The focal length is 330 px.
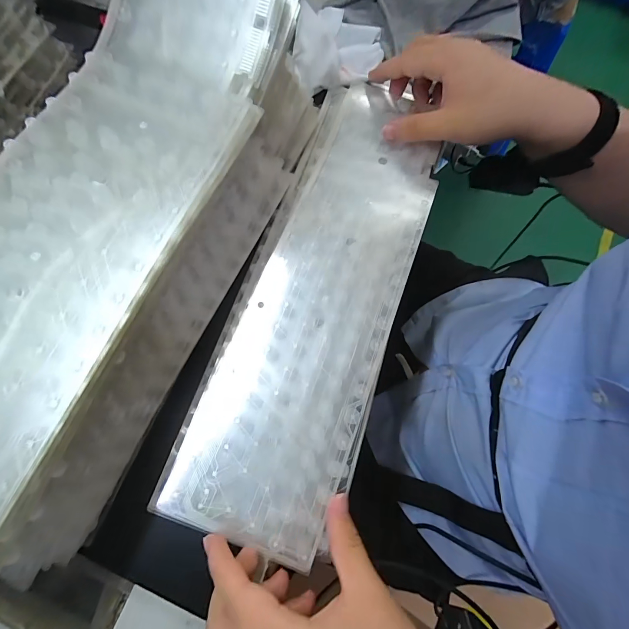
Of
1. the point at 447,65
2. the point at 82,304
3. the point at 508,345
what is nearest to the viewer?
the point at 82,304

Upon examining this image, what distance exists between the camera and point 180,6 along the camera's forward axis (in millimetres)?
209

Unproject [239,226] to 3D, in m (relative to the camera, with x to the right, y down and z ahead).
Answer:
(-0.061, -0.072, 0.268)

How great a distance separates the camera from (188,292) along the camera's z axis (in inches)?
9.40

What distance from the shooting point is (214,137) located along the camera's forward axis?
20.2 centimetres

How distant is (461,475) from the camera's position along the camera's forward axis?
0.336 m

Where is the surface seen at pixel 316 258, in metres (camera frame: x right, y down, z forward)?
(0.002, -0.047, 0.275)

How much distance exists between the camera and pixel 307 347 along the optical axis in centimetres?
25.3

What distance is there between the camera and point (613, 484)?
0.594 feet

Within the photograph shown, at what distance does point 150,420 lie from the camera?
0.236 meters

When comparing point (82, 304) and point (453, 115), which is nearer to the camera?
point (82, 304)

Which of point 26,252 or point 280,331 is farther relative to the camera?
point 280,331

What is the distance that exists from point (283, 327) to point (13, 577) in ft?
0.701

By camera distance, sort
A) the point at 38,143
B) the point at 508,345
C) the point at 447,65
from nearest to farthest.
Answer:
the point at 38,143, the point at 447,65, the point at 508,345

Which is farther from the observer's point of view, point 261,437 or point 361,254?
point 361,254

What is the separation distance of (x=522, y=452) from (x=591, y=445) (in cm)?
5.4

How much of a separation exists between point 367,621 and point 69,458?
19.4cm

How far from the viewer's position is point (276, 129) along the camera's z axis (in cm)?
28.3

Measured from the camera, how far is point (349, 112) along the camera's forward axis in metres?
0.325

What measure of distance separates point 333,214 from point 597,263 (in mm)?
226

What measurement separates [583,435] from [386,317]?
0.148m

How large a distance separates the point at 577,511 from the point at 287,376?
0.659 feet

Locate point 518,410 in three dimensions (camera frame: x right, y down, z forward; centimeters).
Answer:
(16.6, 7.8, 26.5)
